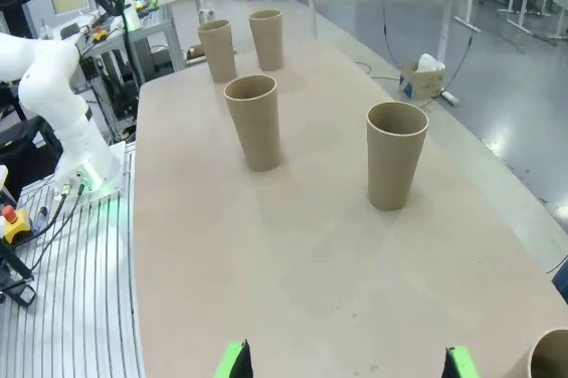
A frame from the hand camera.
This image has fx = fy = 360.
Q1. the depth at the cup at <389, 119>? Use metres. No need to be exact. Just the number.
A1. 0.52

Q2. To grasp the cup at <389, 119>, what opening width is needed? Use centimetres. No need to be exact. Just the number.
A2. 7

